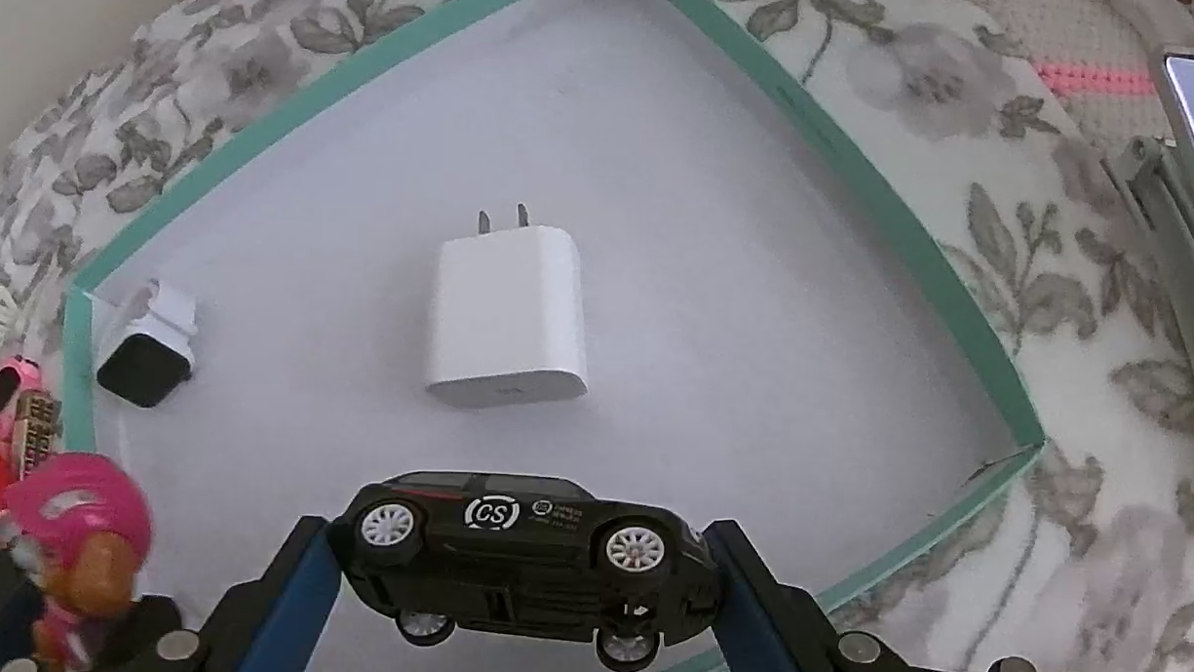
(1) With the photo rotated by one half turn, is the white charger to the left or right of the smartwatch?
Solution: left
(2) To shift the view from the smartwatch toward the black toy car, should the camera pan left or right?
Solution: right
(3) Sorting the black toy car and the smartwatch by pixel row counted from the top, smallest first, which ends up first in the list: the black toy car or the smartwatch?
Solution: the smartwatch
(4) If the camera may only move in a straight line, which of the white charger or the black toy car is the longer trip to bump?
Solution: the white charger
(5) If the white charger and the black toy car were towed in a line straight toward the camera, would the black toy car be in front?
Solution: yes
